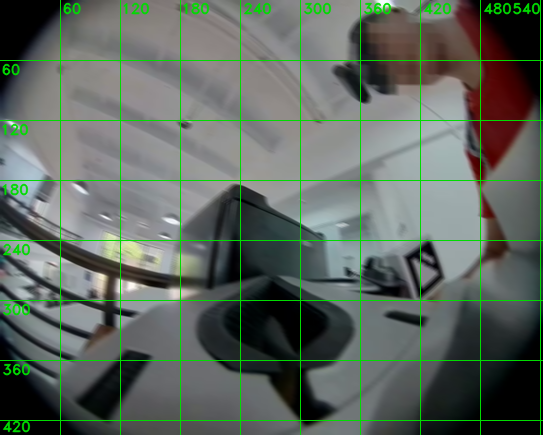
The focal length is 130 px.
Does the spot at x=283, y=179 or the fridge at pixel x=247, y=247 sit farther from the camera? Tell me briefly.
The more distant is the spot at x=283, y=179.
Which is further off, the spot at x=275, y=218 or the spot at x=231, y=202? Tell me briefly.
The spot at x=275, y=218 sits farther back.
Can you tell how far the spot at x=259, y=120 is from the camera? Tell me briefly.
I'd estimate 224.0 centimetres.
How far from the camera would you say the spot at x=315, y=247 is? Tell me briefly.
The spot at x=315, y=247 sits about 37.3 centimetres away.
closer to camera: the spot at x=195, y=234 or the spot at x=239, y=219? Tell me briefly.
The spot at x=239, y=219, I think.
